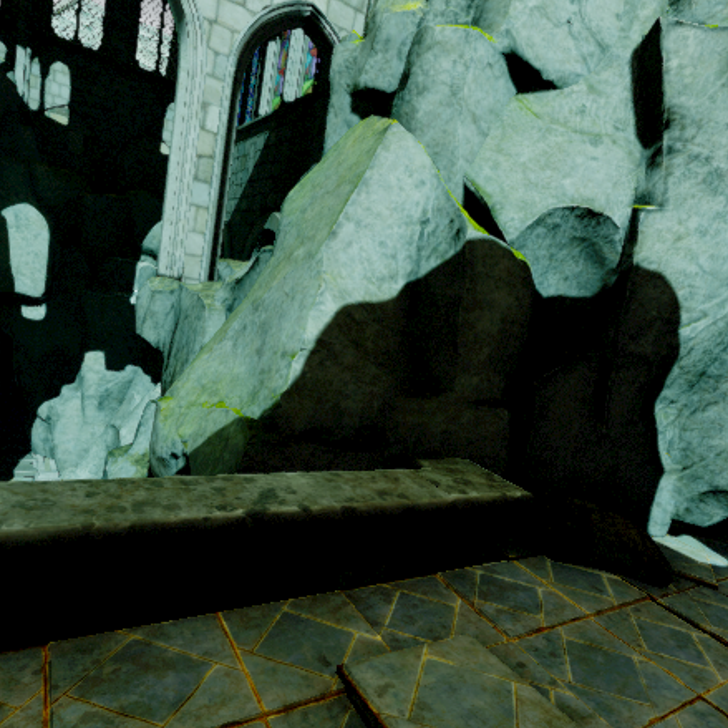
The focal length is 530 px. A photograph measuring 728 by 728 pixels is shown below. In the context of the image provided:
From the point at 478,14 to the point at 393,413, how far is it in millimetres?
4357

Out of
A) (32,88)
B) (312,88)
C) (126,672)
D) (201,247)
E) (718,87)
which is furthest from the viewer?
(32,88)

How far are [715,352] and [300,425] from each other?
15.3 feet

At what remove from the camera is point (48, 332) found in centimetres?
2040

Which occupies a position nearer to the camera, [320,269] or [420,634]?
[420,634]

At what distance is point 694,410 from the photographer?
5888 mm

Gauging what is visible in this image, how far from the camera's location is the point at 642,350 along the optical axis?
5484mm

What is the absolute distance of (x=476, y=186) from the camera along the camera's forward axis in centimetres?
570

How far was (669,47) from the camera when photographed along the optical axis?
5335 millimetres

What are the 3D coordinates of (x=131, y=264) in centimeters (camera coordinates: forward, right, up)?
(2106, -860, 365)

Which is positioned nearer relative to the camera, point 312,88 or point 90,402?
point 312,88

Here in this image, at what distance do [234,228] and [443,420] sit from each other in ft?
43.2

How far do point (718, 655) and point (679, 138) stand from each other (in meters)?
4.84

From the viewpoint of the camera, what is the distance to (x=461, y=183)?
5767 mm

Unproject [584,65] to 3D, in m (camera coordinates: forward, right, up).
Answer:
(5.79, 2.42, 3.23)

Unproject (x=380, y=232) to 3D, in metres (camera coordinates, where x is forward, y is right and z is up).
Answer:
(5.41, 0.19, 1.30)

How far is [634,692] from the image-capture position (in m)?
3.27

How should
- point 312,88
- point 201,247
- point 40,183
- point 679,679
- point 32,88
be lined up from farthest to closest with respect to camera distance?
point 32,88 → point 40,183 → point 312,88 → point 201,247 → point 679,679

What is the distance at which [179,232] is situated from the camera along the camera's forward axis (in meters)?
9.60

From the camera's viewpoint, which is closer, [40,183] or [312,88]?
[312,88]

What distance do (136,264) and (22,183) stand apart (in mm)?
4169

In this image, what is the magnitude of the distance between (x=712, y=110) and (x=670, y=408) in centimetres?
318

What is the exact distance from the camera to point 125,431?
1934cm
